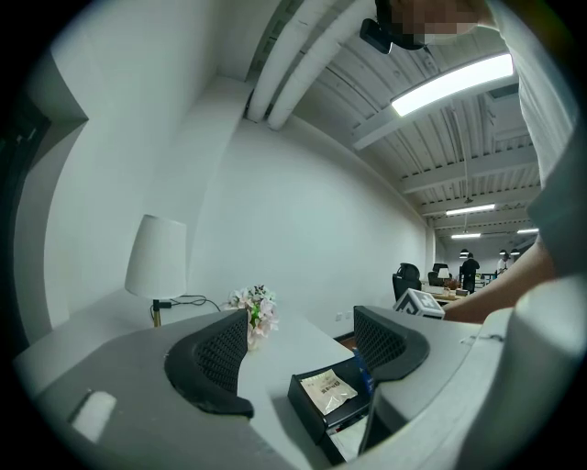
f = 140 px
Query: Which of pixel column 390, row 235 and pixel column 321, row 129 is the camera farther from?
Options: pixel column 321, row 129 | pixel column 390, row 235
Result: pixel column 390, row 235
Query: Which is more close to camera, pixel column 328, row 290 or pixel column 400, row 176?
Options: pixel column 328, row 290 | pixel column 400, row 176
Result: pixel column 328, row 290
Query: Please determine how far apart pixel column 328, row 290 and pixel column 390, row 235 are.
Options: 0.99 m | 1.50 m
Result: 1.50 m
Query: Need the farther of pixel column 266, row 329 and pixel column 406, row 186 from the camera.
Options: pixel column 266, row 329 | pixel column 406, row 186
Result: pixel column 406, row 186
Query: Checking: how far is pixel column 321, row 129 from pixel column 400, row 176?
Options: 1.97 m | 0.42 m | 0.91 m
Result: 1.97 m
Query: Please estimate how far pixel column 387, row 287 lies from pixel column 406, row 186.
Options: 1.26 m | 1.92 m
Result: 1.92 m
Query: distance from camera to pixel column 387, row 287?
Options: 1.41 m | 1.98 m
Result: 1.98 m
